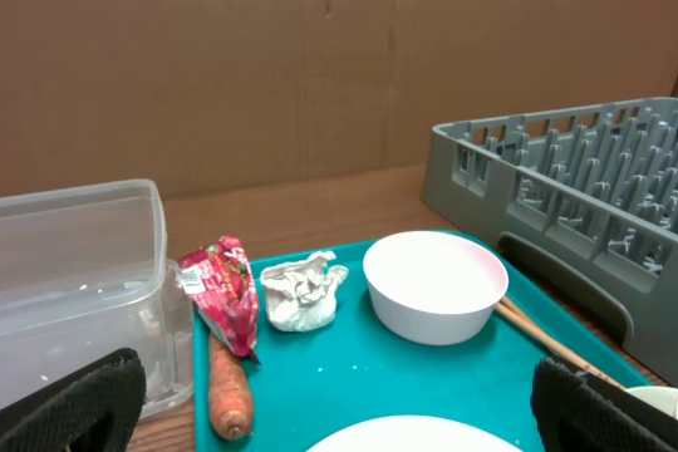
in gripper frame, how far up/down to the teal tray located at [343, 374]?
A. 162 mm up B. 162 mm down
B
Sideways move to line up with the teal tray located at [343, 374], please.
3 mm right
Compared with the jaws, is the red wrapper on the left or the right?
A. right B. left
B
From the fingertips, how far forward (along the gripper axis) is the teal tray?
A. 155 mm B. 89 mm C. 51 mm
A
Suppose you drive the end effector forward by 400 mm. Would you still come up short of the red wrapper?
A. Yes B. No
B
